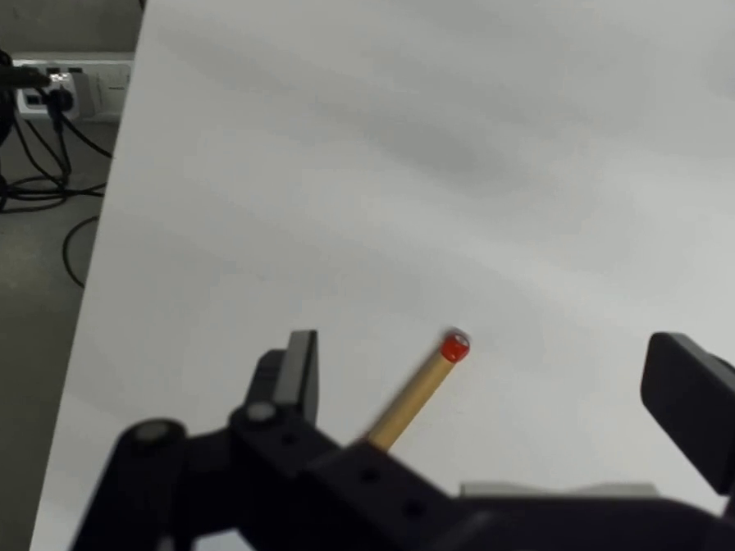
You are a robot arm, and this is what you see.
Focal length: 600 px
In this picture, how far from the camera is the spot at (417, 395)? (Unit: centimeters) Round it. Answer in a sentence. The spot at (417, 395) sits about 33 cm away.
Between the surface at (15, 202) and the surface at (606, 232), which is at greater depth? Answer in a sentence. I'd go with the surface at (15, 202).
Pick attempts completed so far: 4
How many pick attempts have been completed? 4 attempts
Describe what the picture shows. A black gripper is open over a white tabletop with a thin tan stick that has a red tip, and a power strip with black cables is on the floor to the left.
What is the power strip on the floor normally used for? It is used to plug several electrical devices into one power source.
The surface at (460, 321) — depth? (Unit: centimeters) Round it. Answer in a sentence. The depth is 32 cm.
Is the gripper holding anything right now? No, it looks empty
